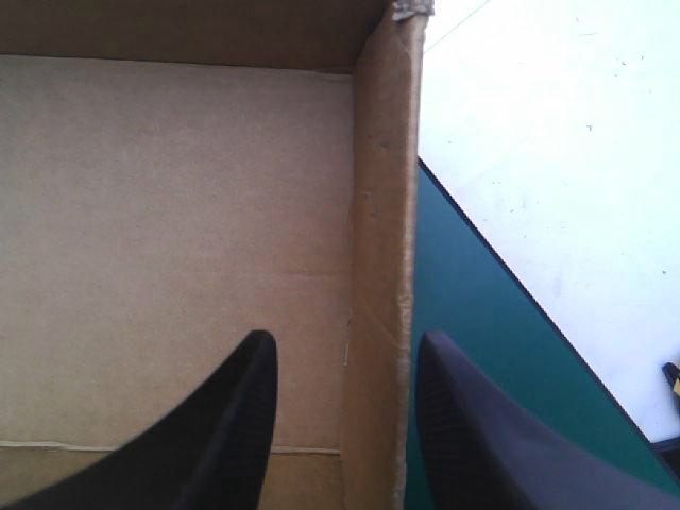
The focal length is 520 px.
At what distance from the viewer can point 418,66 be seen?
0.426ft

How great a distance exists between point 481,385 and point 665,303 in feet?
1.010

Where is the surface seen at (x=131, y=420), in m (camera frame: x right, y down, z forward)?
(-0.094, 0.087, 0.241)

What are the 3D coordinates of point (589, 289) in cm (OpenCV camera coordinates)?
(16.0, 3.8, 33.8)

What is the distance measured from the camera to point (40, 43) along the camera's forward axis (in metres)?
0.209

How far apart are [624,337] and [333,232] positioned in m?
0.224

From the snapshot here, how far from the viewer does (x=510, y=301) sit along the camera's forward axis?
244mm

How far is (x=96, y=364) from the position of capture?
0.797 ft

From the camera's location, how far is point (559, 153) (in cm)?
33.1

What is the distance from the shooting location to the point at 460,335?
0.245 m

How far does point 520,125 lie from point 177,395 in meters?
0.250

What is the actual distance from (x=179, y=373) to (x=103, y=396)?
0.034 m

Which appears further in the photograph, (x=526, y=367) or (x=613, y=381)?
(x=613, y=381)

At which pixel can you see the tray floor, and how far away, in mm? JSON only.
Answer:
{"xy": [170, 233], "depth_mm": 234}

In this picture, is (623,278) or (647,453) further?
(623,278)

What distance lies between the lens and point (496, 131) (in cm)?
33.0

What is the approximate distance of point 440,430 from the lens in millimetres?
100
